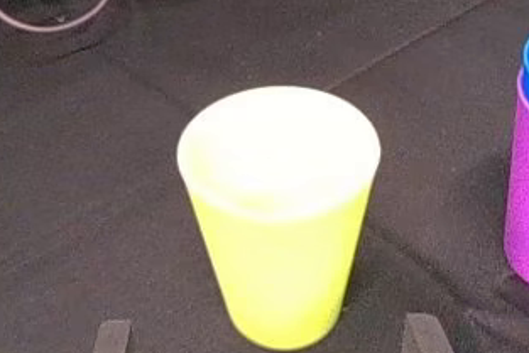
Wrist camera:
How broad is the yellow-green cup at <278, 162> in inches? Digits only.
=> 2.2
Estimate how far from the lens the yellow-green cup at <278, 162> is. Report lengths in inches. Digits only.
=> 9.5
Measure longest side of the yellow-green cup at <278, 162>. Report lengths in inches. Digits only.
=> 3.6
